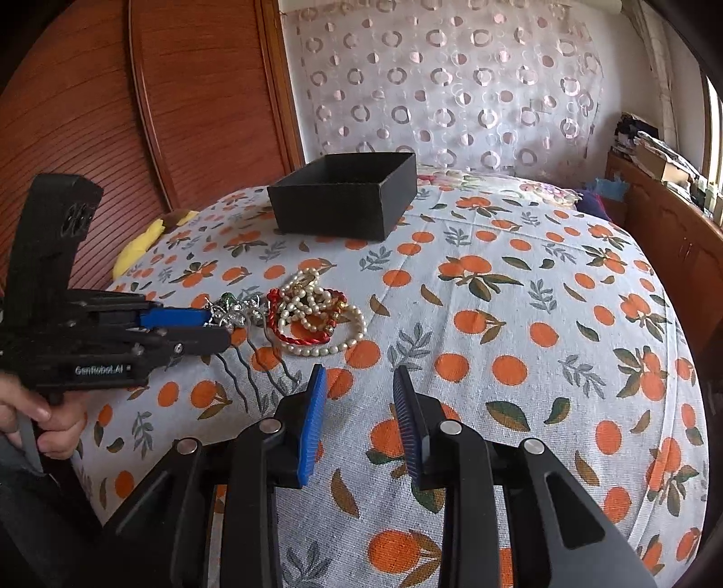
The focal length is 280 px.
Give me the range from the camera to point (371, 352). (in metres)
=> About 0.163 m.
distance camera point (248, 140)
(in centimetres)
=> It's 102.7 cm away.
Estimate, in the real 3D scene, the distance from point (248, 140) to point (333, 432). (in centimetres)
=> Around 130.2 cm.
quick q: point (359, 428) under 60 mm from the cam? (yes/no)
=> No.
